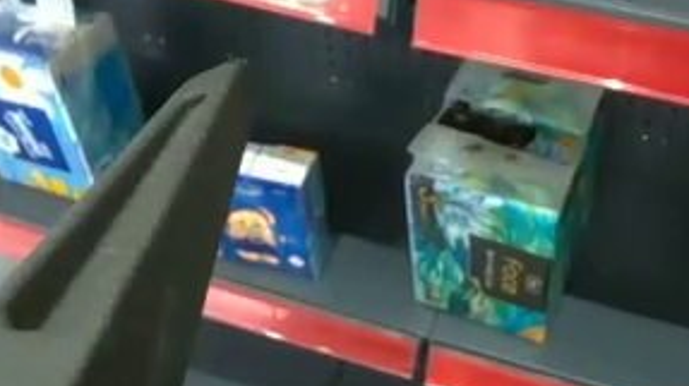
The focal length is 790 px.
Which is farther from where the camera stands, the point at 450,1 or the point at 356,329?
the point at 356,329

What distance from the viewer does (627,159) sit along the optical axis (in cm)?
81.4

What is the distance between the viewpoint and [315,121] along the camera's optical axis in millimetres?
927

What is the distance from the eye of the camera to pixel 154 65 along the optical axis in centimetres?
97.2

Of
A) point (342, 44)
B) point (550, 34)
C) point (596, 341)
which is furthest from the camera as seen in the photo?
point (342, 44)

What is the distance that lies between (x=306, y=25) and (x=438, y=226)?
0.31 m

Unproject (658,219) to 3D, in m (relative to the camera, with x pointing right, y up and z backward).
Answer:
(0.328, -0.030, -0.783)

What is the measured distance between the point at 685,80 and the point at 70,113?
55.3cm

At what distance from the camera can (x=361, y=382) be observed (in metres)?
1.05

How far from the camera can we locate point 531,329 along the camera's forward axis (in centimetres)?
69.9

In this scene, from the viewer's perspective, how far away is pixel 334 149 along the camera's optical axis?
903mm

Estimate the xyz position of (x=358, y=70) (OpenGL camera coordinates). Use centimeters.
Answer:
(1.8, 13.4, -86.5)

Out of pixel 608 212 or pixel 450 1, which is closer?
pixel 450 1

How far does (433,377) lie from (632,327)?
192mm

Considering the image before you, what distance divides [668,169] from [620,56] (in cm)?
43.4

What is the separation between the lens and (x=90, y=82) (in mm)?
769

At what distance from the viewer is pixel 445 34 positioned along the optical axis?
45.2 centimetres

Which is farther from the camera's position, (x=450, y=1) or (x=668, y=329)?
(x=668, y=329)

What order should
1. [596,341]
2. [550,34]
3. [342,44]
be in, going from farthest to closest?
[342,44], [596,341], [550,34]

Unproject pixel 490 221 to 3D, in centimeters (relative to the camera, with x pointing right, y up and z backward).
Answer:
(11.7, -2.3, -62.0)

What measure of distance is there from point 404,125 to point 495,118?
0.823 feet

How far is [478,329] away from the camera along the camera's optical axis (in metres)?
0.72

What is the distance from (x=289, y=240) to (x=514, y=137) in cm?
22.9
